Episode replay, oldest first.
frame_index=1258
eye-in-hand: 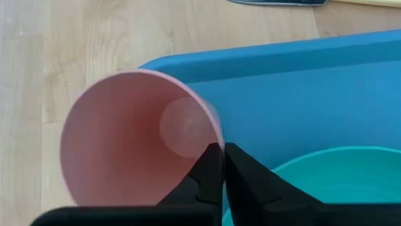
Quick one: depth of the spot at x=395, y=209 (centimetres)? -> 3.6
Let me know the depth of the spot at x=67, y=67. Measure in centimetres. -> 23.3
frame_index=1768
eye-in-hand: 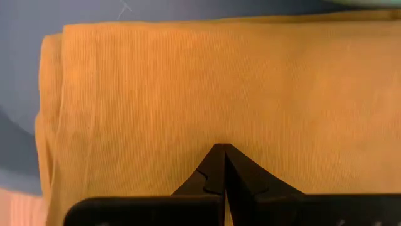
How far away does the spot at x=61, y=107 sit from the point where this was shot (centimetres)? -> 11.0
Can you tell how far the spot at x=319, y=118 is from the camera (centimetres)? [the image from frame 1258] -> 20.3
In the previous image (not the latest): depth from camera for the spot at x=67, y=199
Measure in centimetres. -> 21.0
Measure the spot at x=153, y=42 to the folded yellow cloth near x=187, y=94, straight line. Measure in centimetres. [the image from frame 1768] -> 3.3
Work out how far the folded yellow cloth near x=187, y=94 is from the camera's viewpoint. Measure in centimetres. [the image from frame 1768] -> 11.1
